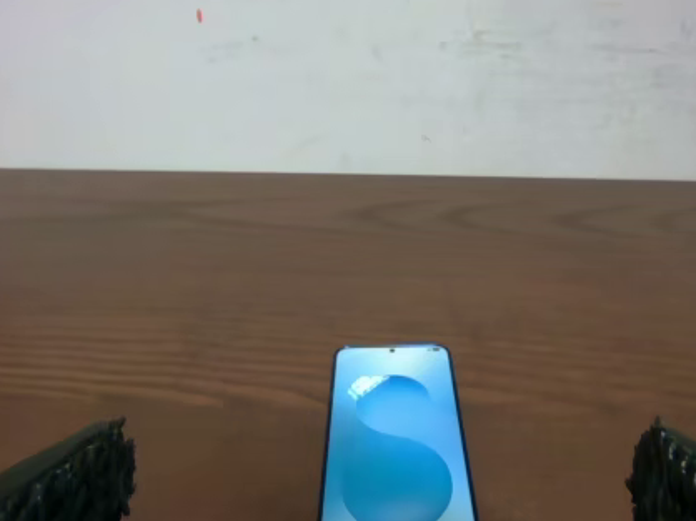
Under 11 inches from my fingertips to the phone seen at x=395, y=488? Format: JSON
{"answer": true}
